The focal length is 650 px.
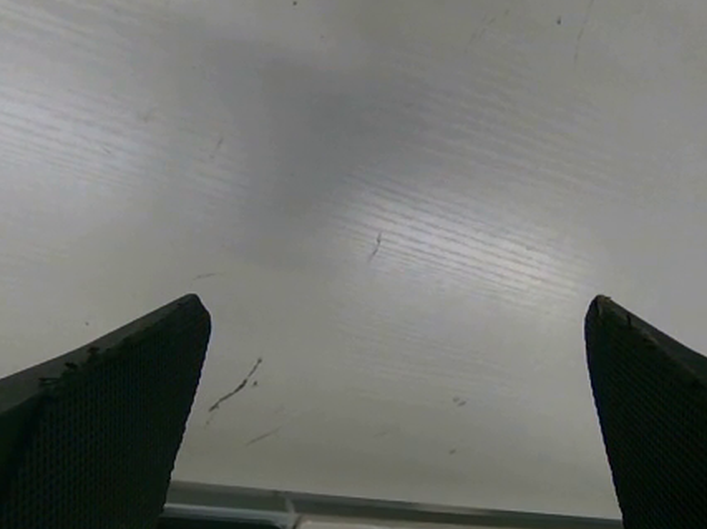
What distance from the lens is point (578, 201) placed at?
1.026 feet

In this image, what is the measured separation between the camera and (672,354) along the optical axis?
0.101 meters

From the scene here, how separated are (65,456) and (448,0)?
0.219m

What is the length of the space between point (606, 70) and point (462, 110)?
0.069m

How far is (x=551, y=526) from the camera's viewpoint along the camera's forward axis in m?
0.449

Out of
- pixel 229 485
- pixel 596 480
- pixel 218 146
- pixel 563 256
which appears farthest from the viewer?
pixel 596 480

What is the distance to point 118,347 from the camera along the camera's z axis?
0.375 feet

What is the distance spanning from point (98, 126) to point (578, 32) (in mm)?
199

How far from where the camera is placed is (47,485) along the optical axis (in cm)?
9.2

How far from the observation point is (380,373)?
1.143 ft

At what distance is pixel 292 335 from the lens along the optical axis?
325 mm

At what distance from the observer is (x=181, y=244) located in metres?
0.289

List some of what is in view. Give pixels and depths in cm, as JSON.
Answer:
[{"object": "seam strip", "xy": [435, 514], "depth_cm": 41.8}]

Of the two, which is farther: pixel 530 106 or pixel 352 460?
pixel 352 460

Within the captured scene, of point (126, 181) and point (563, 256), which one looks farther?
point (563, 256)

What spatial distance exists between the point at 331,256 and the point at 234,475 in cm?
14.4

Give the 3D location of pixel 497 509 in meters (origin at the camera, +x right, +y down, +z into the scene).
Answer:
(0.095, 0.161, 0.429)

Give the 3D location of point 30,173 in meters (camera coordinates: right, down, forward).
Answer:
(-0.124, -0.036, 0.262)
